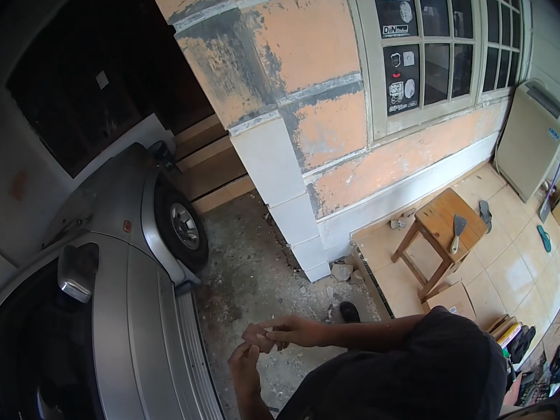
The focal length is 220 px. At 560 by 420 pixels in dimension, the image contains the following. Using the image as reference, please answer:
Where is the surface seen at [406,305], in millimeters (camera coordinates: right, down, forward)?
(720, 544, 1043)

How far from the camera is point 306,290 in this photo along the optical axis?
1543mm

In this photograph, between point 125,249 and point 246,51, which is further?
point 125,249

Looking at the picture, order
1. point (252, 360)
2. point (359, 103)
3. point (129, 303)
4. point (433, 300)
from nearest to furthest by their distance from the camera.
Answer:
point (252, 360) < point (359, 103) < point (129, 303) < point (433, 300)

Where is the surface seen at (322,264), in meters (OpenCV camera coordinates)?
(0.264, 0.340, 1.352)

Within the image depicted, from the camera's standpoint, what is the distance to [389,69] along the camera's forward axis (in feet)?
2.076

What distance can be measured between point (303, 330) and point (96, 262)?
90.3 cm

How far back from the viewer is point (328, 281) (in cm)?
152.5

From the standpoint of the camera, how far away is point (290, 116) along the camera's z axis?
2.204ft

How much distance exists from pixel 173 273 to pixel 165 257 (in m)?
0.133

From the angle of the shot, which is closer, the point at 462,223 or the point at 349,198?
the point at 462,223

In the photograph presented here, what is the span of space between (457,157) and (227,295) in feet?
6.643

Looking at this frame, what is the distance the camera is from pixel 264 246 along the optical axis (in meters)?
1.840

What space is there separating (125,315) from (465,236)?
1.508 m

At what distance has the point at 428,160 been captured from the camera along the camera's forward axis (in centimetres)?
105.9

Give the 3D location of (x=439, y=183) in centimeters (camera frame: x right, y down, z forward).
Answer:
(111.8, -19.1, 126.9)

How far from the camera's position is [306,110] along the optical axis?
2.210 ft

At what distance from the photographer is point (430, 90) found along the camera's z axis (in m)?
1.018

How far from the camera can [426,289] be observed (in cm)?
94.4

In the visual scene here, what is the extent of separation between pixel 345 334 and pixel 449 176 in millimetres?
1487

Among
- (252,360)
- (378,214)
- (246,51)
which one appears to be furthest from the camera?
(378,214)

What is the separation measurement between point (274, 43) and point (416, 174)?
1.059m

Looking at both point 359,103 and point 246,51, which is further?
point 359,103
